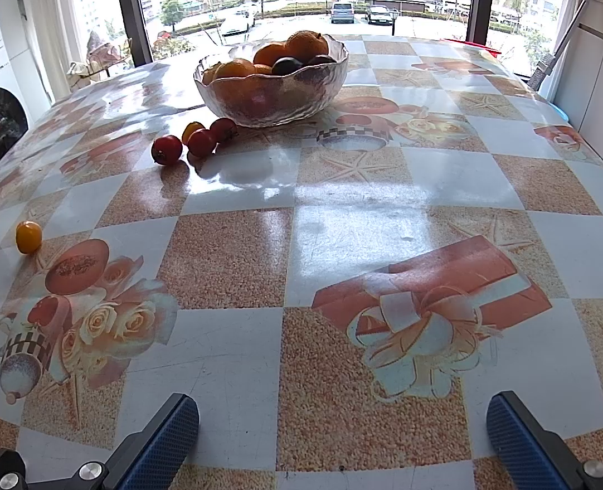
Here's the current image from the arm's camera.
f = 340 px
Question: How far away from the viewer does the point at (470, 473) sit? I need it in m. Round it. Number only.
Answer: 0.08

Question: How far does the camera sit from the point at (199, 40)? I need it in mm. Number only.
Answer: 2801

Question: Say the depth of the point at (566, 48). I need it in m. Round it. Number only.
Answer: 1.14

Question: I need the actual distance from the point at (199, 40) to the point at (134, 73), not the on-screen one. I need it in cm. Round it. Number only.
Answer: 295

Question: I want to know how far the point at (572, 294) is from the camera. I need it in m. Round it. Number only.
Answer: 0.12

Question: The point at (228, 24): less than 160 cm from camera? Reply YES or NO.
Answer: NO.

